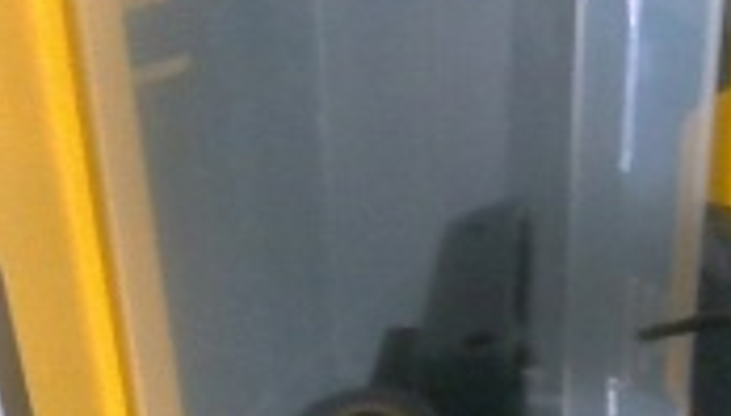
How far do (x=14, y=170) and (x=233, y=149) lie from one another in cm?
2.9

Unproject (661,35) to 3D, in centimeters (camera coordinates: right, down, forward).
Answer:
(3.1, -1.8, 9.3)

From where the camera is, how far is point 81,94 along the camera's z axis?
12.9 centimetres

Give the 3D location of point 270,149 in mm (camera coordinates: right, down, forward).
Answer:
(-11, -7, 113)

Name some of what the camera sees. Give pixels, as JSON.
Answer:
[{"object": "clear drawer handle", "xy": [649, 157]}]

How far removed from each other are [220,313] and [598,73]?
0.070m

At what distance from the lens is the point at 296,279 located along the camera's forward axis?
0.120 meters

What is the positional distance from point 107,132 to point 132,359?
34 mm

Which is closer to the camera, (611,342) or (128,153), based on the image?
(611,342)

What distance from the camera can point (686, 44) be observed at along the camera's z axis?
0.093 meters

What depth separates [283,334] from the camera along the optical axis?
0.418 ft

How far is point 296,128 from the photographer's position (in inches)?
4.24

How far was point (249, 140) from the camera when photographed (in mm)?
117

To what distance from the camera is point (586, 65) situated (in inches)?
3.80

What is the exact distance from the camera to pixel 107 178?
0.133 metres

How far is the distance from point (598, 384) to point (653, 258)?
1.4cm
